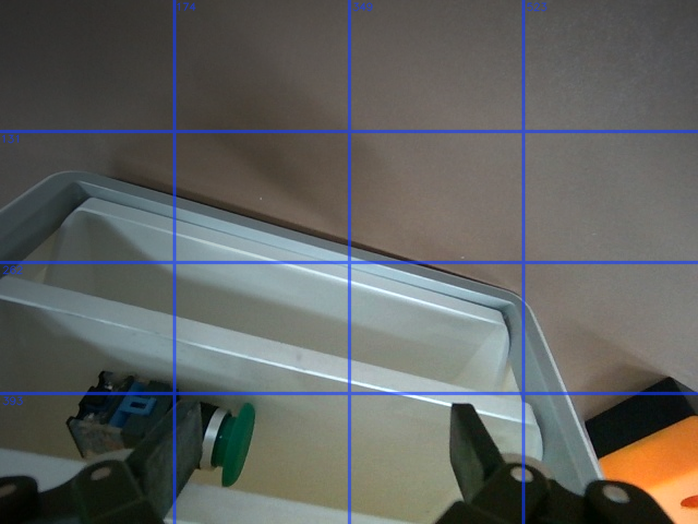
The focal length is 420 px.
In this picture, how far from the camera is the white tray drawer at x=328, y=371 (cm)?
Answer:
19.1
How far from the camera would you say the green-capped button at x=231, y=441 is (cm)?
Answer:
19.6
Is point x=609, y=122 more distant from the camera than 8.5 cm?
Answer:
Yes.
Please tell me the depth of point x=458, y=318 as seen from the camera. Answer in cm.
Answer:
25.7
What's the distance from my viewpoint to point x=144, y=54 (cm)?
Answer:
20.1
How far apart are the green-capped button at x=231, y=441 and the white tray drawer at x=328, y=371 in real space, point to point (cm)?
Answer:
5.7
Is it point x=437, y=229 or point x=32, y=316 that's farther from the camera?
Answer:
point x=437, y=229
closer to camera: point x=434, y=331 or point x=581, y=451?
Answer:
point x=581, y=451
